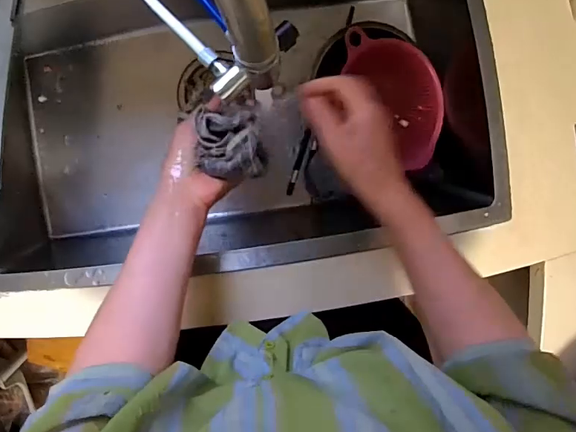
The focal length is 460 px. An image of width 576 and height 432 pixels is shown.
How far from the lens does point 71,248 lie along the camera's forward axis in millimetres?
729

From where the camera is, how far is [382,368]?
35.4 cm

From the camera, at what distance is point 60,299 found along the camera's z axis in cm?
54.7

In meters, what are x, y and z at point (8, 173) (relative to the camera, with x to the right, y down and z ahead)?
(-0.445, -0.059, 0.631)

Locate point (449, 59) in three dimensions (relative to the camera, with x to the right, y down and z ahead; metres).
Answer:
(0.256, -0.235, 0.652)

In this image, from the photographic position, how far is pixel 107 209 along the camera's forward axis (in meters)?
0.73

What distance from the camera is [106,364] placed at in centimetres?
36.6

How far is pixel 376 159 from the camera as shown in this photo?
42.1 cm

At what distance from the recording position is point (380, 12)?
0.70 m

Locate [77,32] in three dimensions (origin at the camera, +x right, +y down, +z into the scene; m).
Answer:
(-0.366, -0.317, 0.691)

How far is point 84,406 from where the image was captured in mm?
298

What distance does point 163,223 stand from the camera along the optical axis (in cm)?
44.3
